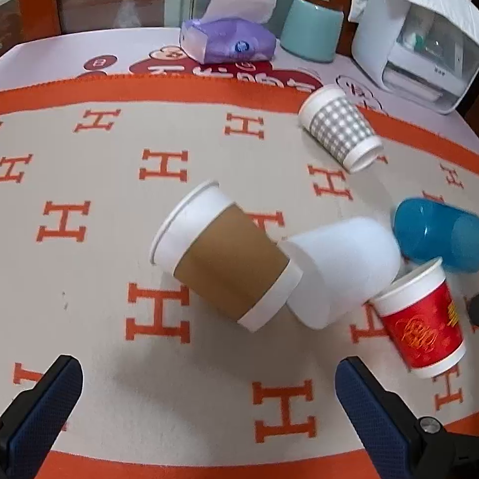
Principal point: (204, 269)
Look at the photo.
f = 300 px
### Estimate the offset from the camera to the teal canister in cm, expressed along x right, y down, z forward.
(19.4, -44.6, 38.9)

